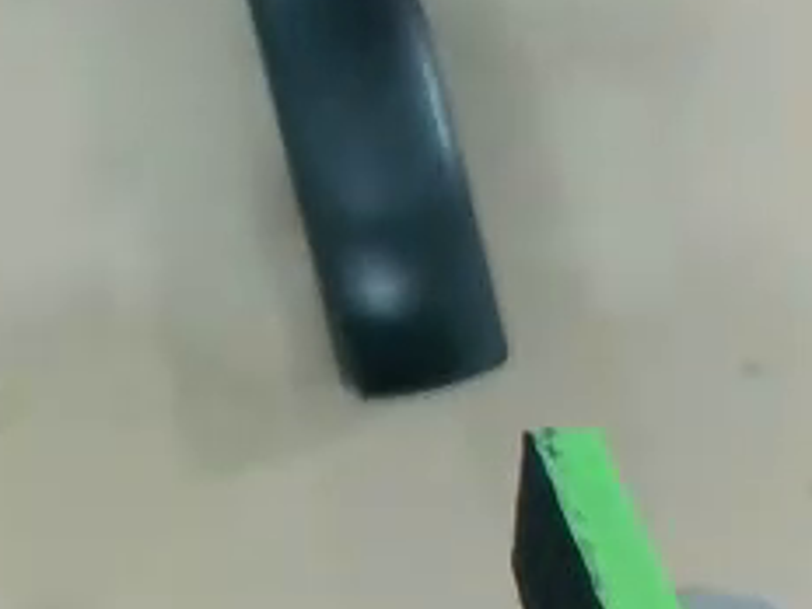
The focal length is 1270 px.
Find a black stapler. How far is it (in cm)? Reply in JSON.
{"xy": [355, 89], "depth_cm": 21.4}
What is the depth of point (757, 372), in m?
0.27
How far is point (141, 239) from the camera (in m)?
0.27
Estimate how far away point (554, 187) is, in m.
0.26
